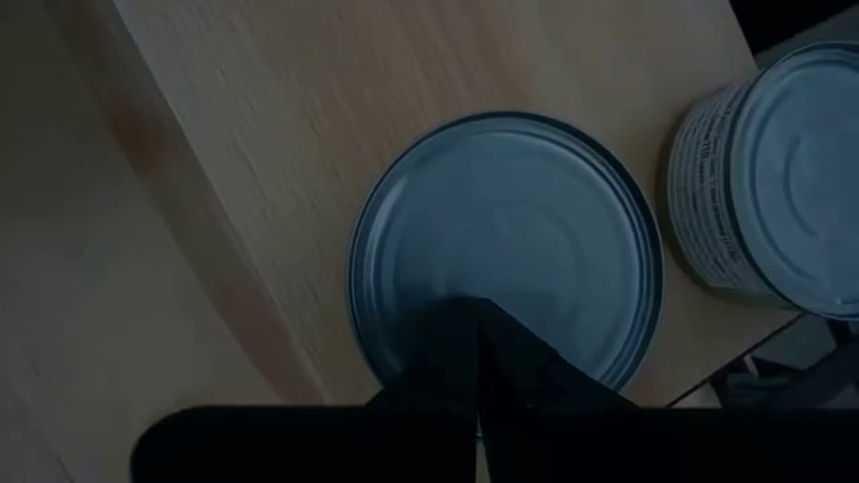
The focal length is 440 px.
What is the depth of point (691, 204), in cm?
13.7
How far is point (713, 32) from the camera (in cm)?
15.5
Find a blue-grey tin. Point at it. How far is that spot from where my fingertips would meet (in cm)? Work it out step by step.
Where the fingertips would meet: pixel (474, 318), depth: about 10.9 cm
Blue-grey tin: pixel (508, 255), depth: about 12.7 cm
Forward = object depth - fingertip depth = 12.7 - 10.9 = 1.8 cm
Right of the fingertips: about 1.2 cm
Down from the fingertips: about -1.5 cm
Total distance = sqrt(forward^2 + right^2 + down^2) = sqrt(1.8^2 + 1.2^2 + (-1.5)^2) = 2.6 cm
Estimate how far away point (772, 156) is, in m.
0.125
